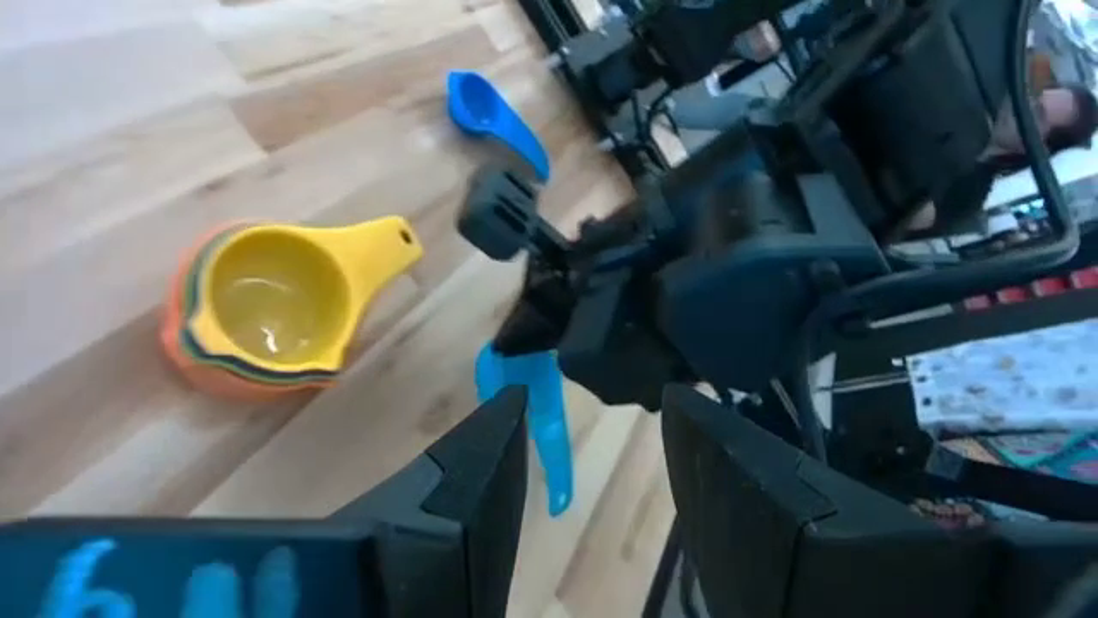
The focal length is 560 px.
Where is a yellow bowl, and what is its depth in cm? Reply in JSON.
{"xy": [292, 277], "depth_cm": 28.9}
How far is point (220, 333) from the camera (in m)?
0.239
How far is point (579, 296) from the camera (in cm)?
28.8
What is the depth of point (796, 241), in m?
0.185
